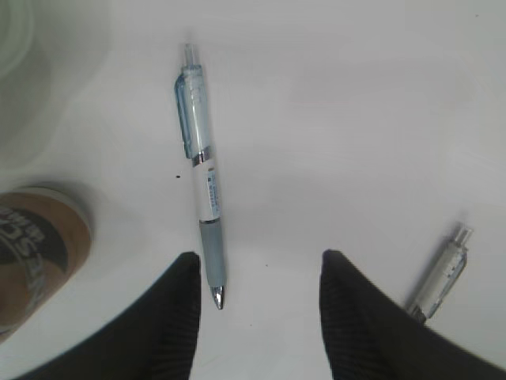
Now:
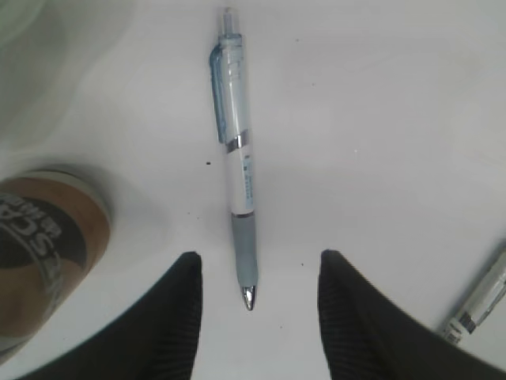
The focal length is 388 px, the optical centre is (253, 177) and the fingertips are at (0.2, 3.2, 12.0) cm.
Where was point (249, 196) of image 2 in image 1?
[214, 204]
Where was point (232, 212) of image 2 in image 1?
[199, 219]
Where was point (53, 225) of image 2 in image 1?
[37, 231]
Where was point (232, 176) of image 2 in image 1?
[198, 187]
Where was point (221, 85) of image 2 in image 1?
[185, 108]
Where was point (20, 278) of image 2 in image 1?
[6, 273]
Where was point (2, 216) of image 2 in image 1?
out of view
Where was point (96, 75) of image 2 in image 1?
[79, 101]
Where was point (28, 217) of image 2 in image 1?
[15, 224]
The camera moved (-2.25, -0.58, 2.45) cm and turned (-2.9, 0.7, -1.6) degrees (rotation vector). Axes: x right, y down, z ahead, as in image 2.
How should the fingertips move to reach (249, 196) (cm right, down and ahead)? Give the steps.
Same point in image 1: (214, 204)
Lens distortion: small
Corrected for the turn = (214, 204) rotated by (2.9, -0.7, 1.6) degrees = (209, 183)
Disparity in x = 209 - 249 = -40 px
Pixels from centre = 209 - 253 = -44 px
Depth = (focal length * move right - pixels from centre * move ahead) / disparity = (388 * (-2.25) - (-44) * 2.45) / (-40) = (-873 - (-107.8)) / (-40) = -765.2 / (-40) = 19.1 cm
Right of the camera = (x - centre x) * depth / focal length = (249 - 253) * 19.1 / 388 = -0.2 cm
Down from the camera = (y - centre y) * depth / focal length = (196 - 177) * 19.1 / 388 = 0.9 cm
From the fingertips = (right, down, depth) - fingertips = (-0.2, 0.9, 19.1) - (0.2, 3.2, 12.0) = (-0.4, -2.3, 7.1) cm
If I closed now, would that point be between the fingertips? no
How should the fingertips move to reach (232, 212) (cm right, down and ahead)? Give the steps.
Same point in image 1: (199, 219)
Lens distortion: small
Corrected for the turn = (199, 219) rotated by (2.9, -0.7, 1.6) degrees = (194, 198)
Disparity in x = 194 - 232 = -38 px
Pixels from centre = 194 - 253 = -59 px
Depth = (focal length * move right - pixels from centre * move ahead) / disparity = (388 * (-2.25) - (-59) * 2.45) / (-38) = (-873 - (-144.55)) / (-38) = -728.45 / (-38) = 19.2 cm
Right of the camera = (x - centre x) * depth / focal length = (232 - 253) * 19.2 / 388 = -1.0 cm
Down from the camera = (y - centre y) * depth / focal length = (212 - 177) * 19.2 / 388 = 1.7 cm
From the fingertips = (right, down, depth) - fingertips = (-1.0, 1.7, 19.2) - (0.2, 3.2, 12.0) = (-1.2, -1.5, 7.2) cm
If I closed now, would that point be between the fingertips? no
